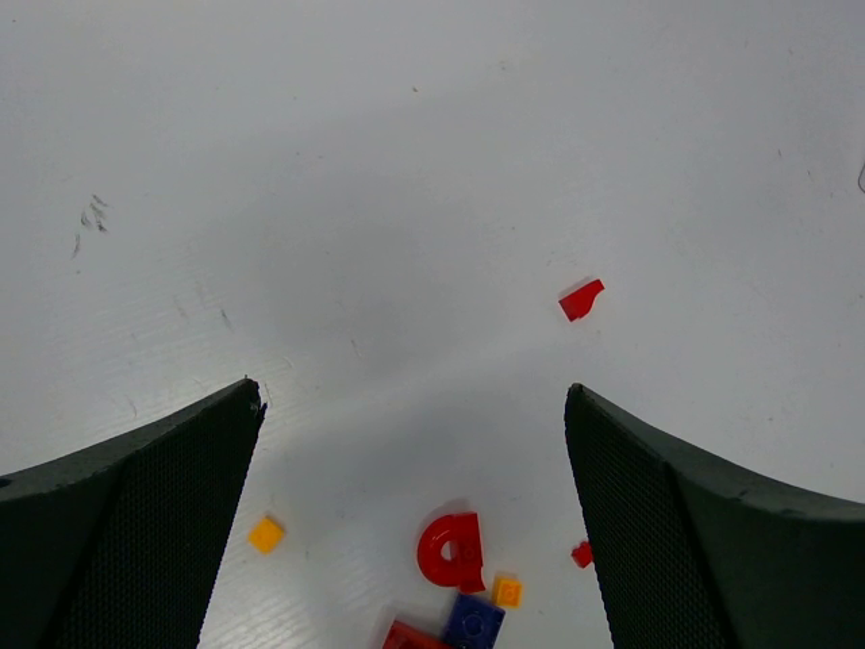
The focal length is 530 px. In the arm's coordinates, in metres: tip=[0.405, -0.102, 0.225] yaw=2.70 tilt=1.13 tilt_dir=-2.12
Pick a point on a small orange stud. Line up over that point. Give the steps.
Small orange stud: pixel (508, 590)
Spot straight below the gripper: (351, 427)
Gap right in the image ≈ 0.110 m
Gap up in the image ≈ -0.103 m
Image right, in the arm's axes = (cos(yaw), sin(yaw)) = (cos(2.70), sin(2.70)) = (-0.904, 0.427)
Image up, in the arm's axes = (-sin(yaw), cos(yaw)) = (-0.427, -0.904)
Move = gap right × image right + gap up × image up = 0.110 × (-0.904, 0.427) + (-0.103) × (-0.427, -0.904) = (-0.055, 0.140) m
Goal = tip + move = (0.405, -0.102) + (-0.055, 0.140) = (0.350, 0.038) m
Distance to move = √((-0.055)² + 0.140²) = 0.150 m
Lined up before the move (within 0.02 m)? 0.150 ≥ 0.02, so no
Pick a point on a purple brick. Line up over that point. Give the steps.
Purple brick: pixel (473, 622)
Spot straight below the gripper: (351, 427)
Gap right in the image ≈ 0.084 m
Gap up in the image ≈ -0.121 m
Image right, in the arm's axes = (cos(yaw), sin(yaw)) = (cos(2.70), sin(2.70)) = (-0.904, 0.427)
Image up, in the arm's axes = (-sin(yaw), cos(yaw)) = (-0.427, -0.904)
Move = gap right × image right + gap up × image up = 0.084 × (-0.904, 0.427) + (-0.121) × (-0.427, -0.904) = (-0.024, 0.145) m
Goal = tip + move = (0.405, -0.102) + (-0.024, 0.145) = (0.381, 0.043) m
Distance to move = √((-0.024)² + 0.145²) = 0.147 m
Lined up before the move (within 0.02 m)? 0.147 ≥ 0.02, so no
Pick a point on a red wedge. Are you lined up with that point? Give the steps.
Red wedge: pixel (583, 299)
Spot straight below the gripper: (351, 427)
Gap right in the image ≈ 0.171 m
Gap up in the image ≈ 0.102 m
Image right, in the arm's axes = (cos(yaw), sin(yaw)) = (cos(2.70), sin(2.70)) = (-0.904, 0.427)
Image up, in the arm's axes = (-sin(yaw), cos(yaw)) = (-0.427, -0.904)
Move = gap right × image right + gap up × image up = 0.171 × (-0.904, 0.427) + 0.102 × (-0.427, -0.904) = (-0.198, -0.019) m
Goal = tip + move = (0.405, -0.102) + (-0.198, -0.019) = (0.207, -0.121) m
Distance to move = √((-0.198)² + (-0.019)²) = 0.199 m
Lined up (within 0.02 m)? 0.199 ≥ 0.02, so no
